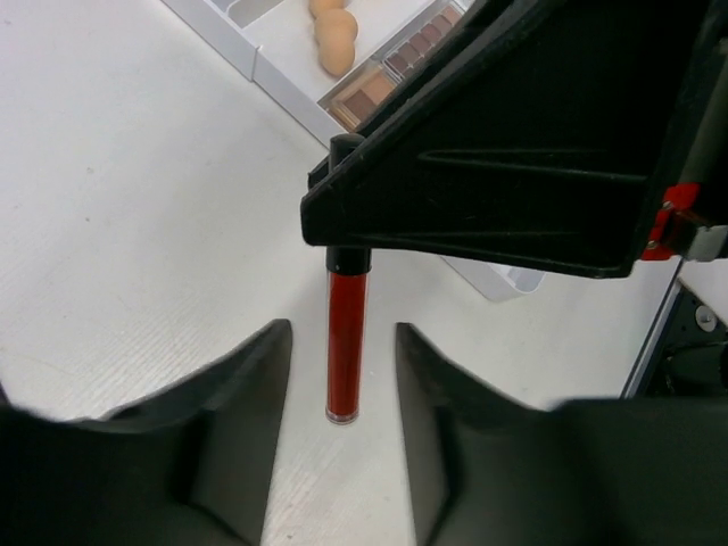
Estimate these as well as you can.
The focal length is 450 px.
Question: Moving the eyeshadow palette at (393, 74) and the red lip tube at (346, 353) only sideways so that one eclipses the other as seen from the camera, which does the eclipsing, the red lip tube at (346, 353) or the eyeshadow palette at (393, 74)?
Answer: the red lip tube

Question: If someone viewed this photo upside down, would the red lip tube at (346, 353) look lower than the eyeshadow palette at (393, 74) to them?
Answer: no

